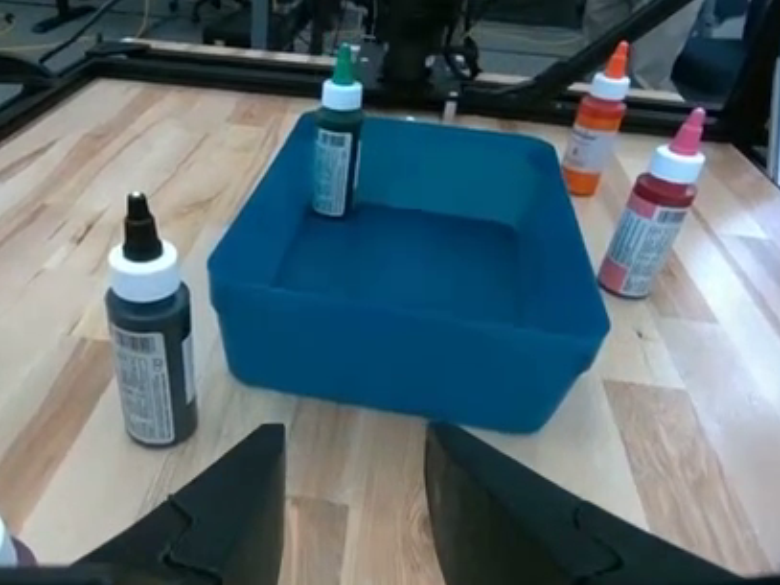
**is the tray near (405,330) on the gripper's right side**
yes

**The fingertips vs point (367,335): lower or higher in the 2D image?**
lower

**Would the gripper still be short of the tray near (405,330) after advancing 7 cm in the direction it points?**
yes

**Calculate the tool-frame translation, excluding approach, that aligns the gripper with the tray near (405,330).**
3.5 cm to the right / 3.3 cm down

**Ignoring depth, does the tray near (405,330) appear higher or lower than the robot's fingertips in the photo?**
higher

